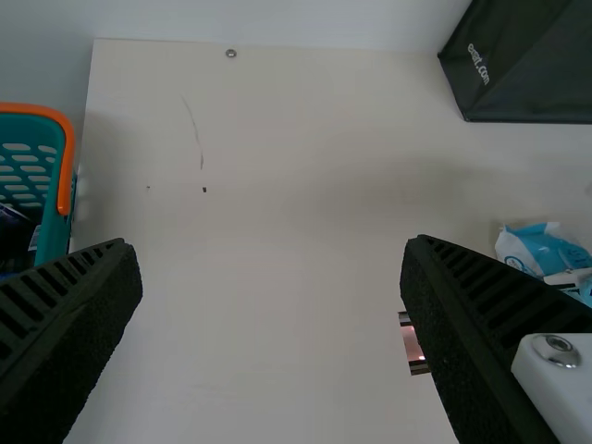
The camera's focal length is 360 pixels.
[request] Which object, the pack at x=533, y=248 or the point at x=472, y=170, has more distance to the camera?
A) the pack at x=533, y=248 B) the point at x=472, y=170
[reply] B) the point at x=472, y=170
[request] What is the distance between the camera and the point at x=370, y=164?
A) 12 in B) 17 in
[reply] B) 17 in
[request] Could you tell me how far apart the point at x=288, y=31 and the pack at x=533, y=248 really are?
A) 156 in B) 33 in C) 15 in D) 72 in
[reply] C) 15 in
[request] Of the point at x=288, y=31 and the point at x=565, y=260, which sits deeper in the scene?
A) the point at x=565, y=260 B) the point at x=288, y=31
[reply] B) the point at x=288, y=31
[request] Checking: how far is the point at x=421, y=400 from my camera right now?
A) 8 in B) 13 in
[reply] B) 13 in
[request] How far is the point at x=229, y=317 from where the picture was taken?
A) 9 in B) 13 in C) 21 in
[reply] B) 13 in
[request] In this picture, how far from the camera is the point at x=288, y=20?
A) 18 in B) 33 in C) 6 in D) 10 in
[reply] A) 18 in
